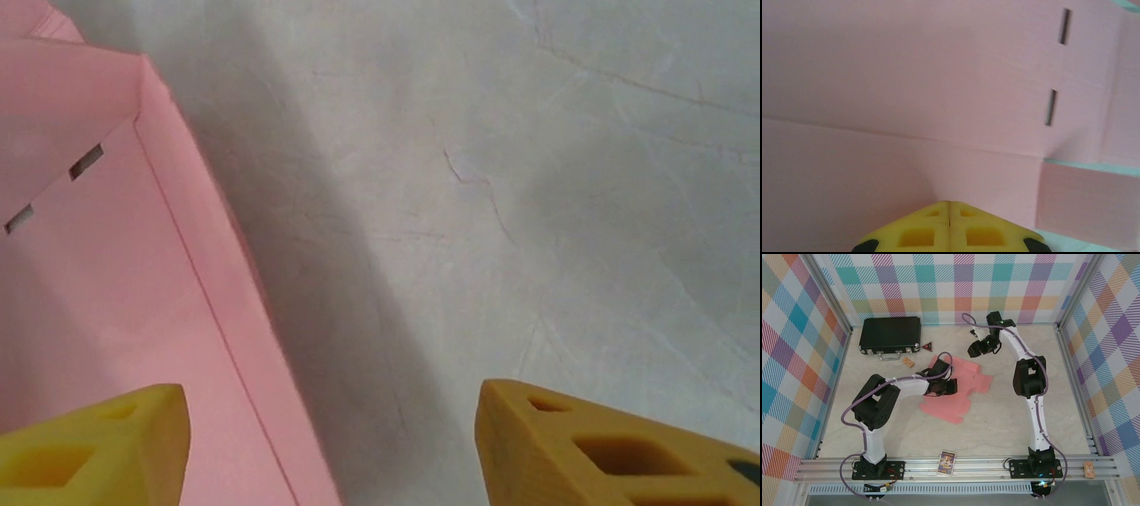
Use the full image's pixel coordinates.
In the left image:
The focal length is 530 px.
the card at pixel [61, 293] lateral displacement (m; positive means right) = -0.10
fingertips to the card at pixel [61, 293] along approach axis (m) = 0.10
